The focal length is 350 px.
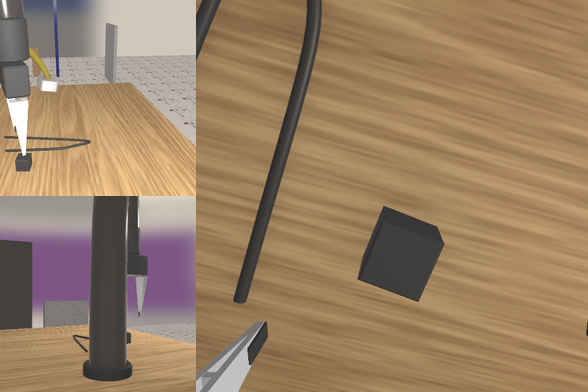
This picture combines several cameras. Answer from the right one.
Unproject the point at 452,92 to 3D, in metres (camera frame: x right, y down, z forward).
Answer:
(0.030, -0.051, 0.175)

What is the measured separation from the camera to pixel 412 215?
188 millimetres

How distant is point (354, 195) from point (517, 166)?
86 mm

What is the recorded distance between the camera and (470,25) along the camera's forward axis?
169mm

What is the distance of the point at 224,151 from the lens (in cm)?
18.2

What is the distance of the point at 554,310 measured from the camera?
0.651 feet

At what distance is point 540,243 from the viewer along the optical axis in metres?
0.191

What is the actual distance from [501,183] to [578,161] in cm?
4.1

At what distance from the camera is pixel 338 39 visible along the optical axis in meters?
0.171

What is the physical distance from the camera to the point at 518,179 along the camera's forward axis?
18.4cm

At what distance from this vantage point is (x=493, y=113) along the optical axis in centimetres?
17.7

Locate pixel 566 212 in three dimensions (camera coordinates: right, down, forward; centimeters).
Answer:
(9.3, 0.9, 18.7)

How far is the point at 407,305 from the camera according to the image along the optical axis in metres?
0.198

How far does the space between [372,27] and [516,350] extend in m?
0.191

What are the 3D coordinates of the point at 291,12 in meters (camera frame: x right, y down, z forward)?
(-0.047, -0.087, 0.168)

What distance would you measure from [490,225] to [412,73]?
0.088 metres
